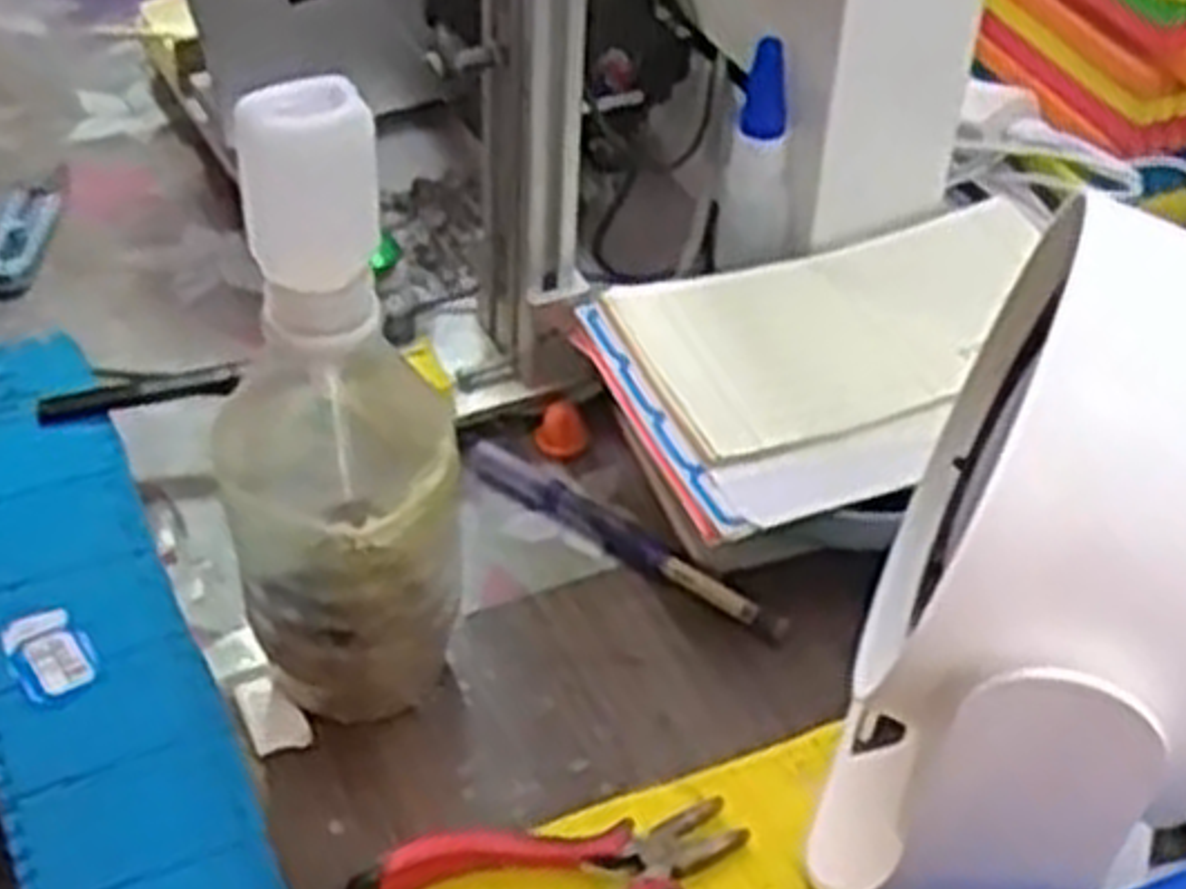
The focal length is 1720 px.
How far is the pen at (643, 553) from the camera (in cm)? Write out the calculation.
Opposite edges: (465, 448), (785, 630)
Real span across the view ≈ 13.9 cm
Span in pixels = √((785 - 465)² + (630 - 448)²) = 368 px
Depth = focal length · real span / span in pixels = 1720 · 13.9 / 368 = 65.0 cm
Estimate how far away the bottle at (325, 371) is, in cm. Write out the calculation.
Opposite edges: (289, 81), (365, 722)
Real span across the view ≈ 19.3 cm
Span in pixels = √((365 - 289)² + (722 - 81)²) = 645 px
Depth = focal length · real span / span in pixels = 1720 · 19.3 / 645 = 51.5 cm
